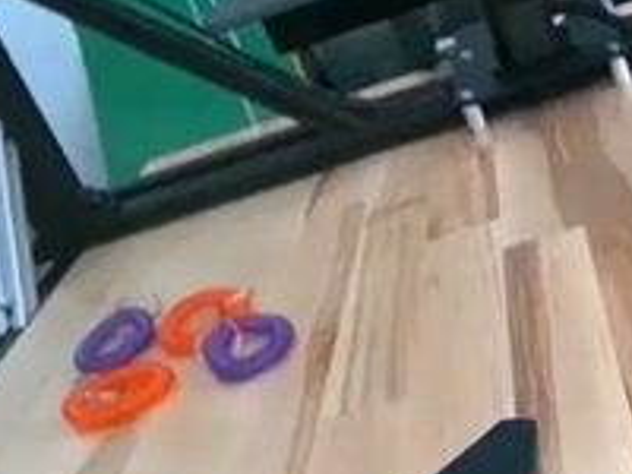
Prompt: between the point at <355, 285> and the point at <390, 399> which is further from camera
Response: The point at <355, 285>.

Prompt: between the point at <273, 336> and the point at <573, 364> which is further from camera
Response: The point at <273, 336>.

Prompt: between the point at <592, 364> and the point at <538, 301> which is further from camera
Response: The point at <538, 301>.

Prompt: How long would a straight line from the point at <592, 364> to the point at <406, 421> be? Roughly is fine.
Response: 81 mm.

